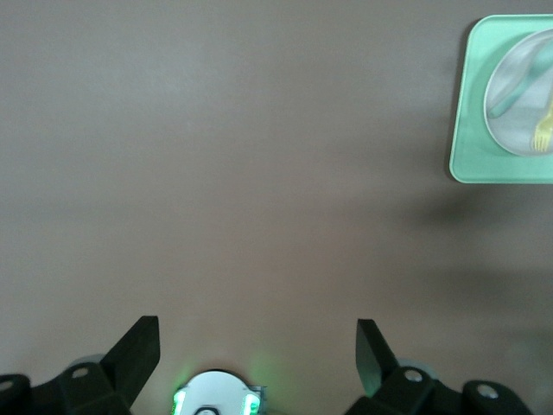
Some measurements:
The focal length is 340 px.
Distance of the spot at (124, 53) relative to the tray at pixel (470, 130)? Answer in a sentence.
The 3D distance between the tray at pixel (470, 130) and the spot at (124, 53) comes to 60 centimetres.
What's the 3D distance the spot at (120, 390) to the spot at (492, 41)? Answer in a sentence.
The spot at (120, 390) and the spot at (492, 41) sit about 67 centimetres from each other.
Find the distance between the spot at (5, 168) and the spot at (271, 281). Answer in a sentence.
Going straight from the spot at (5, 168) to the spot at (271, 281) covers 53 centimetres.
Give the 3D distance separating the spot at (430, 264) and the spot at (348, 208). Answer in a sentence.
The spot at (348, 208) lies at a distance from the spot at (430, 264) of about 20 centimetres.
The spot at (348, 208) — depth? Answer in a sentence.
The range from the camera to the spot at (348, 208) is 62 centimetres.
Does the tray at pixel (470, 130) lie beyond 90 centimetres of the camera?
No
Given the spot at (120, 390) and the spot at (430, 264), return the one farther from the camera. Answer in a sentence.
Of the two, the spot at (120, 390) and the spot at (430, 264), the farther is the spot at (430, 264).
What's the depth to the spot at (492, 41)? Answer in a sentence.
From the viewpoint of this photo, the spot at (492, 41) is 53 centimetres away.
